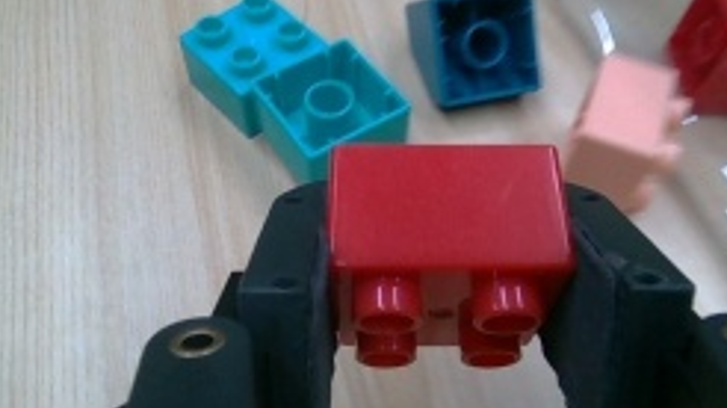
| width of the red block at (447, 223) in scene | 0.03 m |
